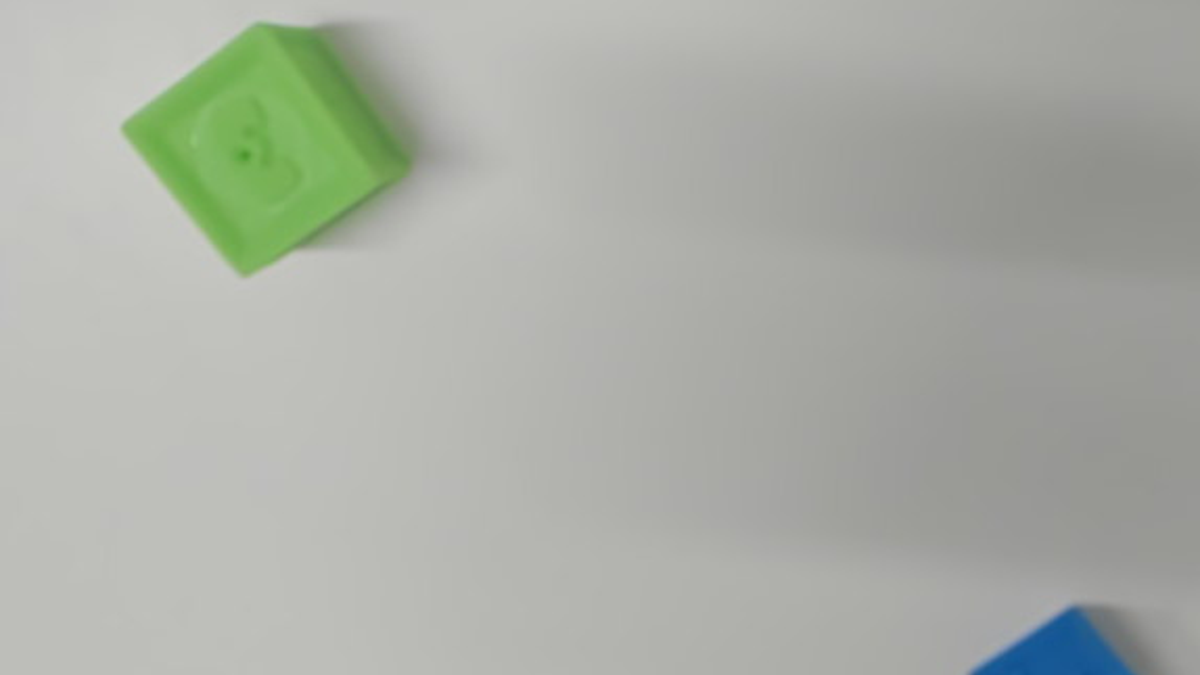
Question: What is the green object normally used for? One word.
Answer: Play

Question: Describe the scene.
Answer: A green block with a raised or sunken design on its face sits at the upper left of a plain, pale grey surface. Part of a blue object is visible at the bottom right edge. Soft shadows fall across the right side of the surface.

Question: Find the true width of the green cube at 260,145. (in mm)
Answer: ~71 millimetres

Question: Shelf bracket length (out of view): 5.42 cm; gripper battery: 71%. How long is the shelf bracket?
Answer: 5.42 cm

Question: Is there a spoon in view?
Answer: No, there is no spoon in view.

